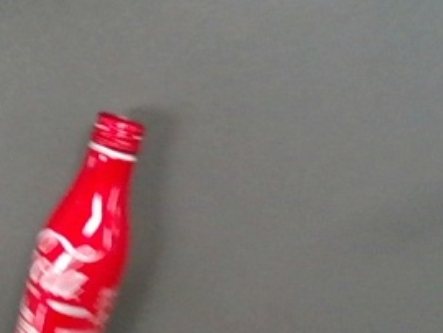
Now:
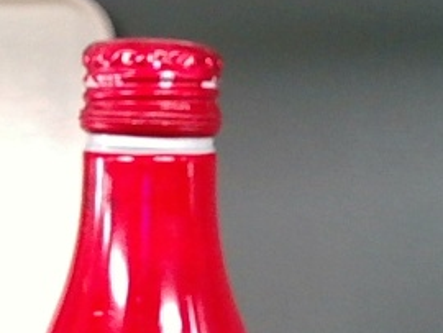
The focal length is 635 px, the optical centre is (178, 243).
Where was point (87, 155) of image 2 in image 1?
moved
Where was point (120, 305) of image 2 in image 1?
moved
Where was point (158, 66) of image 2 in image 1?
moved
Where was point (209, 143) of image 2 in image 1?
moved
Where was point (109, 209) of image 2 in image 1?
moved
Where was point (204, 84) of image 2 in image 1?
moved
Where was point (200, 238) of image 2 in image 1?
moved
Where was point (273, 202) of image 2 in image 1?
out of view
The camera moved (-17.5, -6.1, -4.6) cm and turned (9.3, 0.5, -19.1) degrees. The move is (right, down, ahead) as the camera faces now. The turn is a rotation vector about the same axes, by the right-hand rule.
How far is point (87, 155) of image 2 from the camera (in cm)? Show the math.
Same point in image 1: it moved, so can't triangulate
Estimated depth ≈ 11.9 cm
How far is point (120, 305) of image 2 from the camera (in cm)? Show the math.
Same point in image 1: it moved, so can't triangulate
Estimated depth ≈ 11.4 cm
